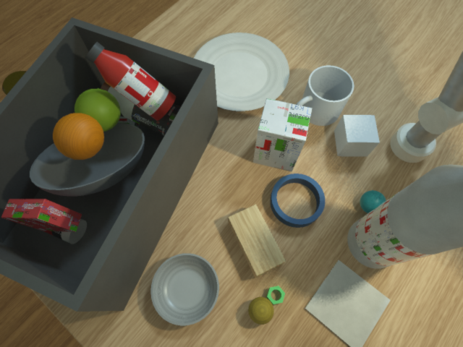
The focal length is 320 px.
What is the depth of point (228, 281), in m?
0.533
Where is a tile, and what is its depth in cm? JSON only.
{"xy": [347, 305], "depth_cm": 51.4}
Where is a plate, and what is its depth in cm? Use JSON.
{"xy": [245, 70], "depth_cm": 70.0}
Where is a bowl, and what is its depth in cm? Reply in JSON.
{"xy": [90, 169], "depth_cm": 56.1}
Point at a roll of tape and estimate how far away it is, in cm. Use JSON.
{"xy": [307, 183], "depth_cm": 58.7}
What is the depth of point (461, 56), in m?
0.440
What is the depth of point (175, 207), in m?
0.579
